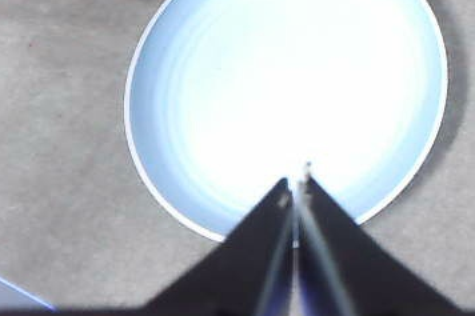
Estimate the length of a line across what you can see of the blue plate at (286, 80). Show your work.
True span ≈ 19.6 cm
Opposite edges: (124, 103), (447, 66)
Span in pixels = √((447 − 124)² + (103 − 66)²) = 325 px
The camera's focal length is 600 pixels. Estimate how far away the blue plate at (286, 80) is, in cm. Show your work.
Depth = focal length × true span / span in pixels = 600 × 19.6 / 325 = 36.2 cm
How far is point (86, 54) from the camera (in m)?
0.427
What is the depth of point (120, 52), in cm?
42.2
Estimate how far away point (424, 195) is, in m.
0.338
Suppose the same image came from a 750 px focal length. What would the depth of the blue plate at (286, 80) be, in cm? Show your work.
Depth = focal length × true span / span in pixels = 750 × 19.6 / 325 = 45.2 cm
